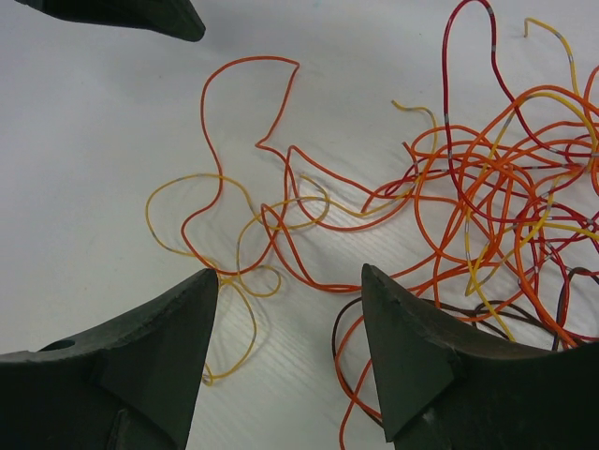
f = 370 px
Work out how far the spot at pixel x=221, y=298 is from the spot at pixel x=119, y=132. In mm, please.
156
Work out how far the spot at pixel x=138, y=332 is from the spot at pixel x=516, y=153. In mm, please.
194
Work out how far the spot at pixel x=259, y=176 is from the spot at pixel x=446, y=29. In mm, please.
143
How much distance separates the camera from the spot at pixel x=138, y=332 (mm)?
83
